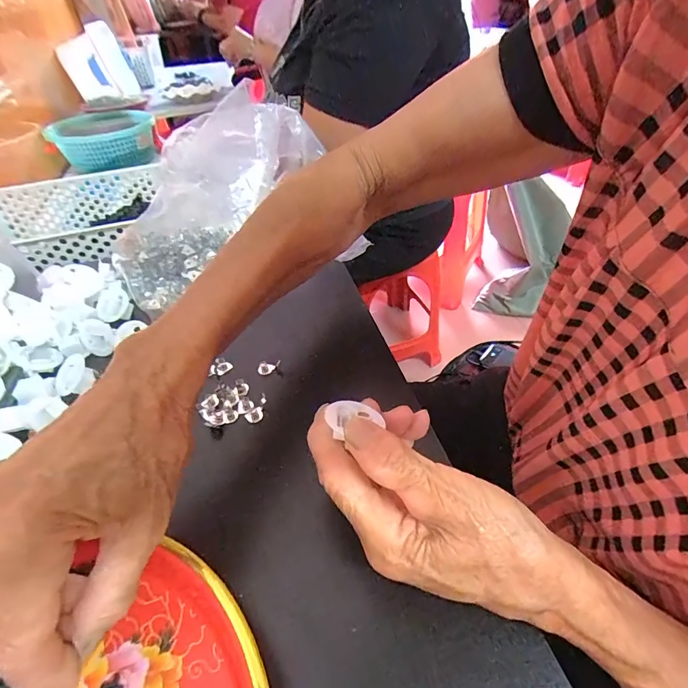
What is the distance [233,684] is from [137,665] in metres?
0.047

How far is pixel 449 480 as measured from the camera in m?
0.167

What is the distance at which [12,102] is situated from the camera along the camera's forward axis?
117.0cm

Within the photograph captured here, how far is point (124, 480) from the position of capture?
15.7 cm

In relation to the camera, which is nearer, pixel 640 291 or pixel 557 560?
pixel 557 560

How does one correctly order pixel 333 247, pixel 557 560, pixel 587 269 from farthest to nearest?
pixel 333 247
pixel 587 269
pixel 557 560

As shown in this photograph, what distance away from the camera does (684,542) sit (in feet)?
0.619

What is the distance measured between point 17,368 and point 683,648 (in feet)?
1.459

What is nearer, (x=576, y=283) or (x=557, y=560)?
(x=557, y=560)

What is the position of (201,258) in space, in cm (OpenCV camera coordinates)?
(-16.0, -9.6, 43.6)

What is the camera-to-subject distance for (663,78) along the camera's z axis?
0.589 ft

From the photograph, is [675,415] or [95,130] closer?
[675,415]

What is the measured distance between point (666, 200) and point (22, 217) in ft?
2.802

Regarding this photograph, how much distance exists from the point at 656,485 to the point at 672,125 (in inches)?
7.12

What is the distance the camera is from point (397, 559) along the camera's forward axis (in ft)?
0.553

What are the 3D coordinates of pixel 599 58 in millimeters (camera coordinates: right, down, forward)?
(125, -140, 190)

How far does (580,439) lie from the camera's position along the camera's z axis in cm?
25.7

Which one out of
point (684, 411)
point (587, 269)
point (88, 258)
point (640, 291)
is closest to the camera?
point (684, 411)

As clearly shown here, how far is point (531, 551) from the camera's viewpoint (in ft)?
0.515

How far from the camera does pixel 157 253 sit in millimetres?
413

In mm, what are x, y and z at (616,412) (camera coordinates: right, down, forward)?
(158, 40, 226)

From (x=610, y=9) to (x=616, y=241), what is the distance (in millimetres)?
107

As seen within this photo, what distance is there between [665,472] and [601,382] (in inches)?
2.85
